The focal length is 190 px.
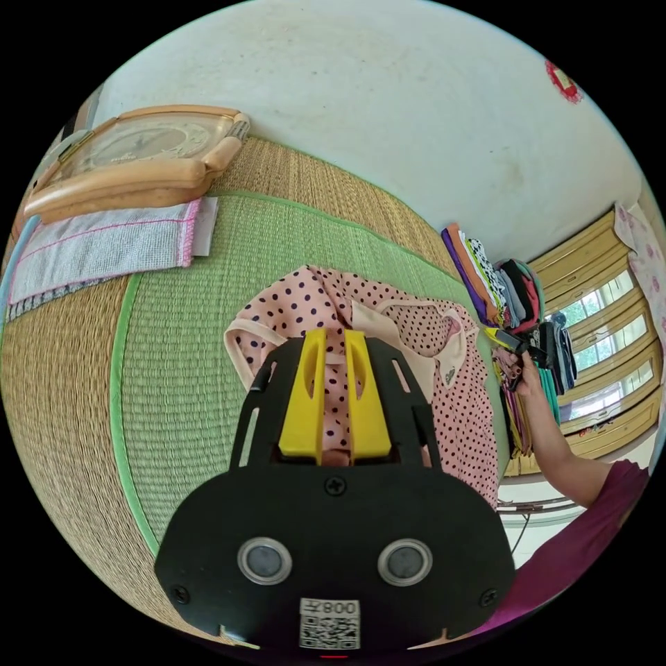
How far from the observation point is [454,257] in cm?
83.5

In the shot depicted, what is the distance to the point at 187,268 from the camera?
19.6 cm

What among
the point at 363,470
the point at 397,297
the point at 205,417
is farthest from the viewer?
the point at 397,297

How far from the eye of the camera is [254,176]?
305 millimetres

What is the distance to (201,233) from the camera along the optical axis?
0.202 m

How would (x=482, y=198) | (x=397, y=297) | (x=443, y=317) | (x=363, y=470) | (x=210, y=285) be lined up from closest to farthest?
(x=363, y=470), (x=210, y=285), (x=397, y=297), (x=443, y=317), (x=482, y=198)

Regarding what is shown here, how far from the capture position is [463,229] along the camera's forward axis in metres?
0.885

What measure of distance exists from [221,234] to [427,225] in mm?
888

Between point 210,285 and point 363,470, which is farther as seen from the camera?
point 210,285

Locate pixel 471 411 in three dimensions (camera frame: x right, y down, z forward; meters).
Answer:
(0.351, 0.185, 0.410)

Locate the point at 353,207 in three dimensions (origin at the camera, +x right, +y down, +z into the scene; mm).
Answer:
(48, -346, 447)

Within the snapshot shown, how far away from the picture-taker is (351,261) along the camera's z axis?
0.363 meters

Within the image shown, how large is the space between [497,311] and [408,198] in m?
0.644

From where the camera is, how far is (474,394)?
1.430ft

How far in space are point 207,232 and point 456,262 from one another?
1032mm

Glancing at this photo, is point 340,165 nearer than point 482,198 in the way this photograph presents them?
Yes

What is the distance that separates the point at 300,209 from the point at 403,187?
1.879 feet

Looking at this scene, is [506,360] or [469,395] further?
[506,360]

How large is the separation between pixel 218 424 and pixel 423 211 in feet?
3.463

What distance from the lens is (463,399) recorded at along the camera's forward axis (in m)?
0.408

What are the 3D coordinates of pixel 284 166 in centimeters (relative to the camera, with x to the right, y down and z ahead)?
(-12.7, -43.1, 36.5)

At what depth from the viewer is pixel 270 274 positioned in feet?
0.853

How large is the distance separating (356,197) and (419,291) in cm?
32.9
